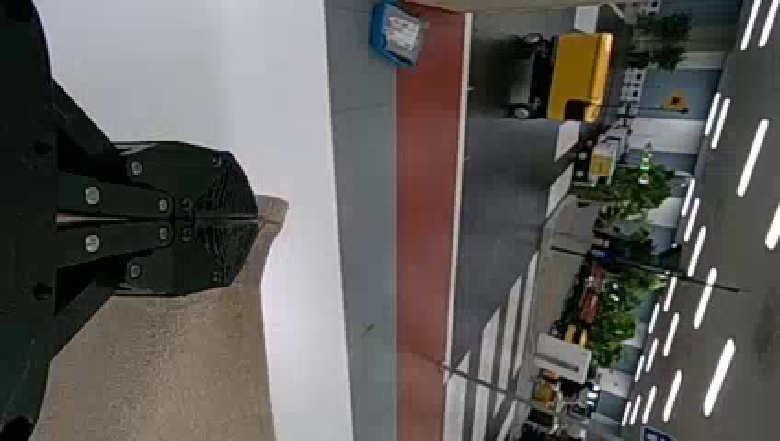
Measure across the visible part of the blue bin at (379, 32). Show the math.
Actual span ~ 23.9 cm
Opposite edges: (370, 27), (420, 37)
Apparent span = sqrt((420 - 370)**2 + (37 - 27)**2) = 51 px
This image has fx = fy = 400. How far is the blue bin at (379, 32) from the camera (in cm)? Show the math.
Distance from the camera = focal length * actual span / apparent span = 400 * 23.9 / 51 = 187.5 cm
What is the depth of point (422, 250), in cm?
279.2
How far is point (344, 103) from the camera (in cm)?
180.7
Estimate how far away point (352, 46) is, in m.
1.759
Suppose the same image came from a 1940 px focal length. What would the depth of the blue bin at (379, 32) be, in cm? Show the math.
Distance from the camera = focal length * actual span / apparent span = 1940 * 23.9 / 51 = 909.1 cm
